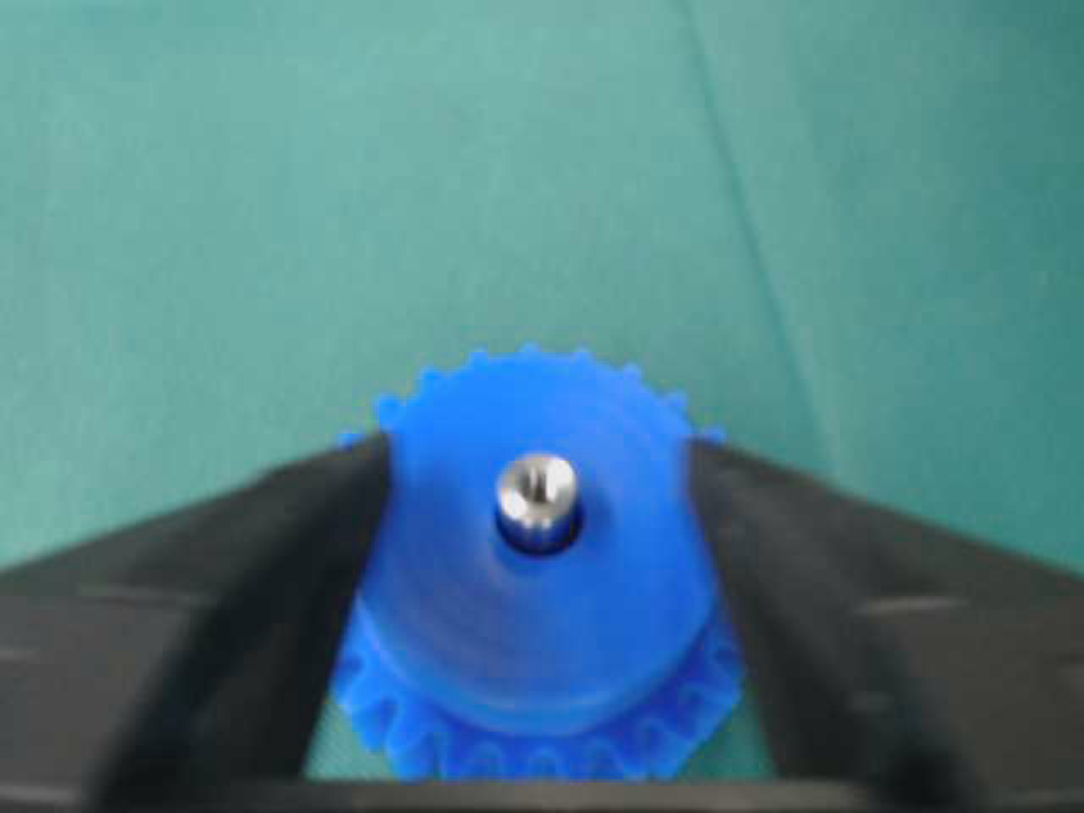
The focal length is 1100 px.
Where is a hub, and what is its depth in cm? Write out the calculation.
Pixel: (537, 490)
Endpoints: (538, 454), (538, 554)
Size in the image = 554 - 454 = 100 px
Actual size ≈ 1.5 cm
Distance from the camera = focal length · actual size / size in the image = 1100 · 1.5 / 100 = 16.5 cm
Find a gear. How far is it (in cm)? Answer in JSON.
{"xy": [534, 644], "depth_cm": 16.2}
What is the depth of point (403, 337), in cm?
23.4
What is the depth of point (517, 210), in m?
0.251
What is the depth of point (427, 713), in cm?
16.9
